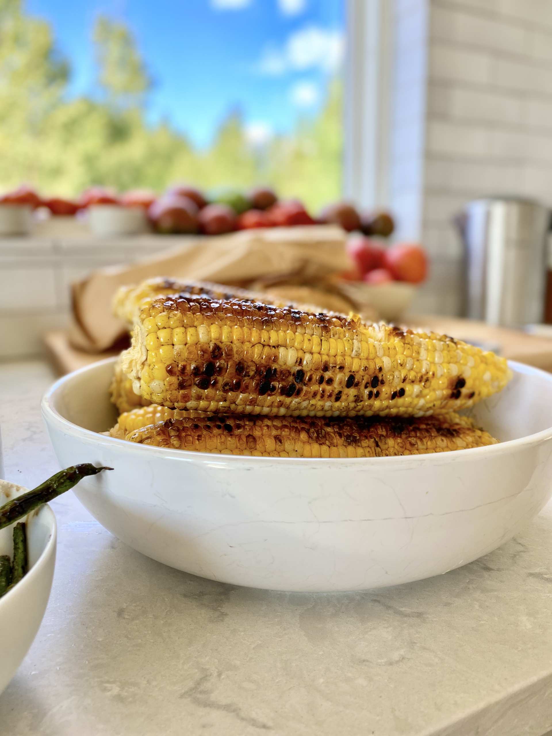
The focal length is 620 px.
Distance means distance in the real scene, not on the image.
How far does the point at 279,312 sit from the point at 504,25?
6.07 ft

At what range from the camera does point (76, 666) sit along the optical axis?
0.26m

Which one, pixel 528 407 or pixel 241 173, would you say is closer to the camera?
pixel 528 407

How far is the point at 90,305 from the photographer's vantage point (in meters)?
0.94

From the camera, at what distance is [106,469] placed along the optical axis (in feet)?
0.93

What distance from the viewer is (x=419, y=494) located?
0.87ft

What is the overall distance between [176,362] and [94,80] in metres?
1.45

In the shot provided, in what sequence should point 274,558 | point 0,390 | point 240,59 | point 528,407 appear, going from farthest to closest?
1. point 240,59
2. point 0,390
3. point 528,407
4. point 274,558

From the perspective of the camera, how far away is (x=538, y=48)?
6.19 feet

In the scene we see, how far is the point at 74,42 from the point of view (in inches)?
57.6

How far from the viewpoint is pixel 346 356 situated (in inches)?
13.5

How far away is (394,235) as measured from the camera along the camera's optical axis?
1.89m

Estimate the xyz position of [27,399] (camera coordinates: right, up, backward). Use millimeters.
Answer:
(-245, -31, -614)

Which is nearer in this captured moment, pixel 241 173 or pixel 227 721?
pixel 227 721

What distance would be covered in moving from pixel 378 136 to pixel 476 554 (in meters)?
1.74

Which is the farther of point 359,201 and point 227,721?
point 359,201

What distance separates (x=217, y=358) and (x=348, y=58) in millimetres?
1774

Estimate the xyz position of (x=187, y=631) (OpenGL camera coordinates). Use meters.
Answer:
(-0.04, -0.12, -0.28)

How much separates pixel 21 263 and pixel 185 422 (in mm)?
995

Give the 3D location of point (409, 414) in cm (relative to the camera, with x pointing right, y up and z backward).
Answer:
(8, -3, -38)

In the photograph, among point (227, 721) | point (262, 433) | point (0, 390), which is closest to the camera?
point (227, 721)

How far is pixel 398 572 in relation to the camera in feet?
0.94

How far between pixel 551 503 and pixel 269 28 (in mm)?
1617
